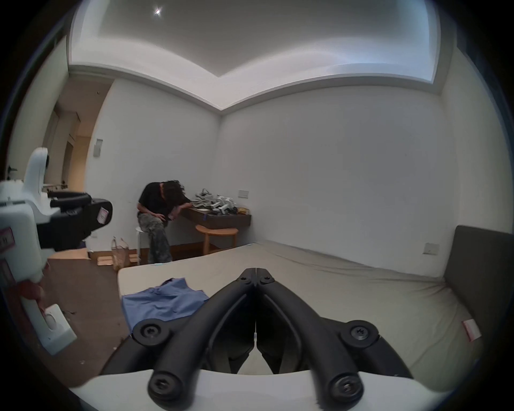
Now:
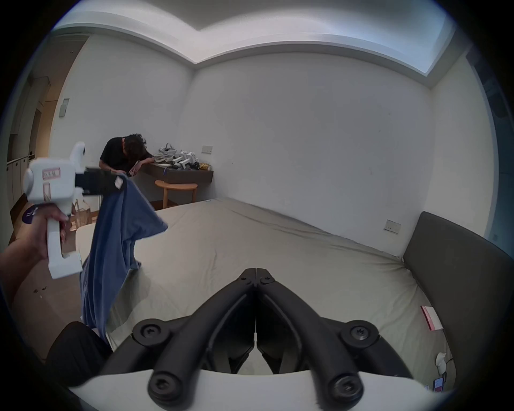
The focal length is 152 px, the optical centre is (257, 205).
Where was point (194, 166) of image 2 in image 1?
[232, 211]
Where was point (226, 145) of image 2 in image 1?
[262, 189]
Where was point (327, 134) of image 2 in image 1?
[358, 168]
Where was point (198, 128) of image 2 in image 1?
[233, 173]
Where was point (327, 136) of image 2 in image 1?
[359, 170]
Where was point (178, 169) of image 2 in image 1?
[217, 215]
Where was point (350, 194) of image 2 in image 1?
[388, 225]
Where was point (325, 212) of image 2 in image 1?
[366, 247]
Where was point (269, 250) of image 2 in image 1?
[316, 292]
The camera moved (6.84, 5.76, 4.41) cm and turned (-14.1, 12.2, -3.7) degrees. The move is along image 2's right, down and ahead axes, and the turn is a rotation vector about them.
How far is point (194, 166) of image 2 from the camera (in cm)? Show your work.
Match in image 1: (232, 211)
Lens distortion: small
With the camera's turn undone = (232, 211) rotated by (14.1, -12.2, 3.7) degrees = (197, 169)
Disparity in x = 197 - 194 = 3 px, too small to triangulate
Depth by eye ≈ 157.7 cm
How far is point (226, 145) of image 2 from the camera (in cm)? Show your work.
Match in image 1: (262, 189)
Lens distortion: small
With the camera's turn undone = (262, 189) rotated by (14.1, -12.2, 3.7) degrees = (231, 148)
Disparity in x = 231 - 226 = 5 px, too small to triangulate
Depth by eye ≈ 165.0 cm
